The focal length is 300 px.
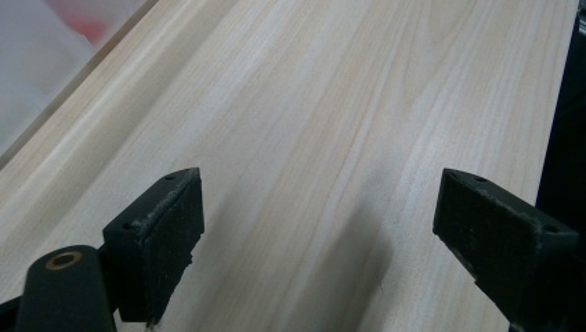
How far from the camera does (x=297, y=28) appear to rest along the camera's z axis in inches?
5.72

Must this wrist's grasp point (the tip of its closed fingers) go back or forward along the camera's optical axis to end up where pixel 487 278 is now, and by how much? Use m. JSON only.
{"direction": "back", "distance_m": 0.039}

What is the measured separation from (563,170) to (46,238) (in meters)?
0.282

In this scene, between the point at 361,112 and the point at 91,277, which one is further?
the point at 361,112

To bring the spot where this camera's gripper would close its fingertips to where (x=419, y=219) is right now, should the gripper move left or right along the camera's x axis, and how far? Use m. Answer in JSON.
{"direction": "right", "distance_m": 0.044}

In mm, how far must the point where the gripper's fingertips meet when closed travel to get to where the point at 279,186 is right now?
18

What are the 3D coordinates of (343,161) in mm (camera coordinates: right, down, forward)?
(22, -2, 129)

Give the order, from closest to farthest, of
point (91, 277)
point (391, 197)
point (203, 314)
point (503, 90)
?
point (91, 277)
point (203, 314)
point (391, 197)
point (503, 90)

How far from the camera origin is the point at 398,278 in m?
0.119

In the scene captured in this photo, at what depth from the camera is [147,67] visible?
0.131 metres

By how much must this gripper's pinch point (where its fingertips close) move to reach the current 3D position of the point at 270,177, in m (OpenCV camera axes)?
(-0.019, -0.003, 0.010)

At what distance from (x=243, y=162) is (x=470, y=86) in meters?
0.117

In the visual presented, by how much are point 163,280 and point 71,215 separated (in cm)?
6.9

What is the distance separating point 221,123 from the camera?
12.8 cm

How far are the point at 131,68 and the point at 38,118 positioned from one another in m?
0.040

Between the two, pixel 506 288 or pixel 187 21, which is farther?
pixel 187 21

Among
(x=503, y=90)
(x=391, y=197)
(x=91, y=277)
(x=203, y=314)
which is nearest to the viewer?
(x=91, y=277)

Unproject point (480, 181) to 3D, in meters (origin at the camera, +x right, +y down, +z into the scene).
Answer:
(0.052, 0.004, 0.083)

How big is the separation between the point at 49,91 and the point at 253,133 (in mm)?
78

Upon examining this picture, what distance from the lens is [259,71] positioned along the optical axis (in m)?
0.136

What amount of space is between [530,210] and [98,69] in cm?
15.8

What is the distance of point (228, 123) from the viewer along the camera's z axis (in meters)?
0.128

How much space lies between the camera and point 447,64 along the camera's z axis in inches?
5.91

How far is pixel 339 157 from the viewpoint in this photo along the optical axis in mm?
130

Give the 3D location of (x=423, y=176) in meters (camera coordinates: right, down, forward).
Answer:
(0.057, 0.004, 0.132)

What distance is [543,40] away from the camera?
16.2 cm

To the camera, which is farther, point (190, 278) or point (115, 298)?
point (190, 278)
